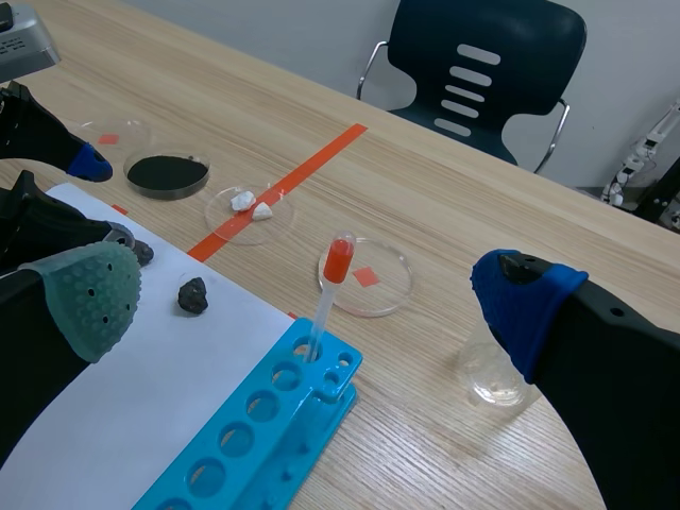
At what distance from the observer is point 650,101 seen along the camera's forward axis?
149.8 centimetres

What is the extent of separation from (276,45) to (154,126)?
0.89 meters

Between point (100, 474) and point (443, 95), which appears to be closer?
point (100, 474)

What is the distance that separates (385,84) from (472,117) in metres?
0.28

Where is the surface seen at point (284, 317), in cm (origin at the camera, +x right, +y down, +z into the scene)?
(-5.4, 5.5, 35.7)

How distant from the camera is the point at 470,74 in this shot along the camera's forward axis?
1.08 meters

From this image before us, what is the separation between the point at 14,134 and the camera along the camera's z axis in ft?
1.00

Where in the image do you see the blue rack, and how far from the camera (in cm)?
(256, 447), 21.1 cm

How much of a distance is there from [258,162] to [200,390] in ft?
0.94

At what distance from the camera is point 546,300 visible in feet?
0.29

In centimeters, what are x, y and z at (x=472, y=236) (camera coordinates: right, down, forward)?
(14.0, -1.8, 46.3)

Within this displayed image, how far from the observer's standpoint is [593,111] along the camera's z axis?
1.58 meters

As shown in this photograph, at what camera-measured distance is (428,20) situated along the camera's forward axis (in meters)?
1.02

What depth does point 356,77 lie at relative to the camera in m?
1.26

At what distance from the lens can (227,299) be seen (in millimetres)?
361

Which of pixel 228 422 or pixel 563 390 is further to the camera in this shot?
pixel 228 422

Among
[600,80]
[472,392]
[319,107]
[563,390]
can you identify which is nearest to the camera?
[563,390]

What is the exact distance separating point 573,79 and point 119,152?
5.232 feet
